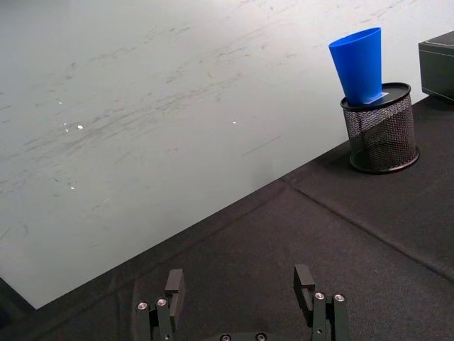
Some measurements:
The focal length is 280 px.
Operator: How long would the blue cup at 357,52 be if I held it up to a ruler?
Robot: about 9.5 centimeters
